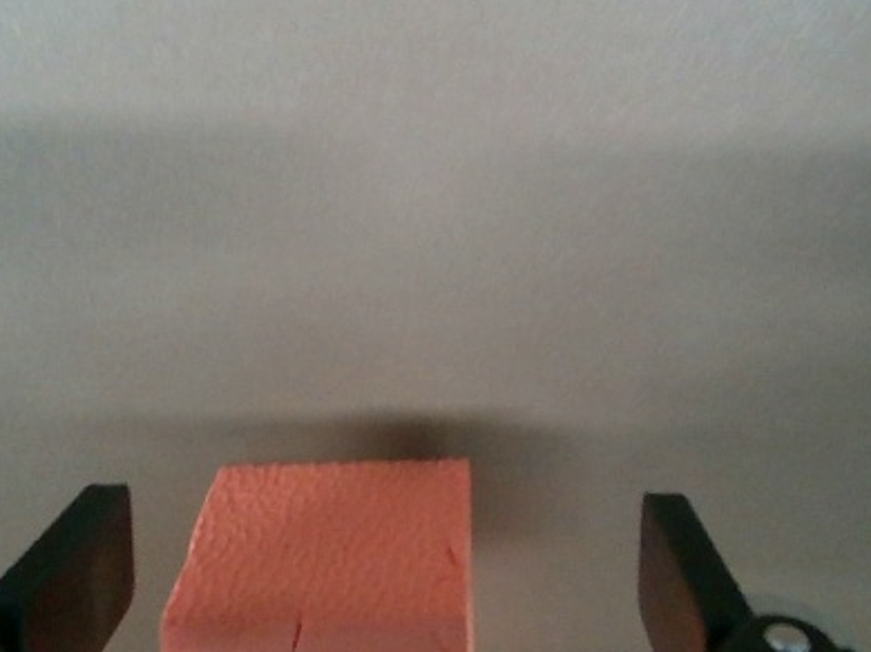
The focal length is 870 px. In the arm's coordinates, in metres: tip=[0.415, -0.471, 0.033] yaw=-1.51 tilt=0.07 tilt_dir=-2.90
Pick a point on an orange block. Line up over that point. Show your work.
Orange block: at (318, 603)
Where the gripper would land: (388, 537)
Error right in the picture ≈ -0.011 m
Error up in the picture ≈ -0.004 m
Picture right, in the arm's axes = (cos(yaw), sin(yaw)) = (cos(-1.51), sin(-1.51)) = (0.061, -0.998)
Picture up, in the arm's axes = (-sin(yaw), cos(yaw)) = (0.998, 0.061)
Move = error right × picture right + error up × picture up = -0.011 × (0.061, -0.998) + (-0.004) × (0.998, 0.061) = (-0.005, 0.011) m
New position = tip + move = (0.415, -0.471) + (-0.005, 0.011) = (0.410, -0.460) m
Length of the move = √((-0.005)² + 0.011²) = 0.012 m
Lined up to begin with (within 0.02 m)? 0.012 < 0.02, so yes
